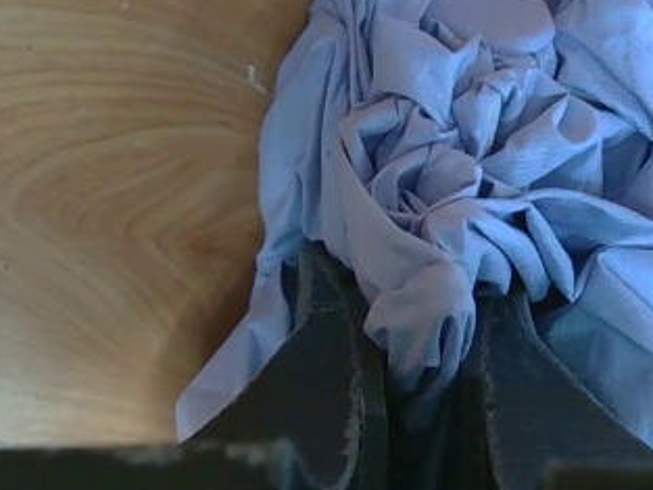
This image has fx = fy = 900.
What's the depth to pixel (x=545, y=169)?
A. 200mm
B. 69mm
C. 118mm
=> C.
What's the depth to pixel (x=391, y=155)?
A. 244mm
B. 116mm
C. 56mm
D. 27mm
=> B.
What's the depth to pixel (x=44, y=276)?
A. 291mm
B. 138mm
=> B.
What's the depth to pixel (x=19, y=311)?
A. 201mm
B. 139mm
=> B.
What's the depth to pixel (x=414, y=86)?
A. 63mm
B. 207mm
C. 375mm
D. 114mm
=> D.
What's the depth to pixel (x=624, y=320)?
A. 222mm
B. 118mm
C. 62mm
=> B.
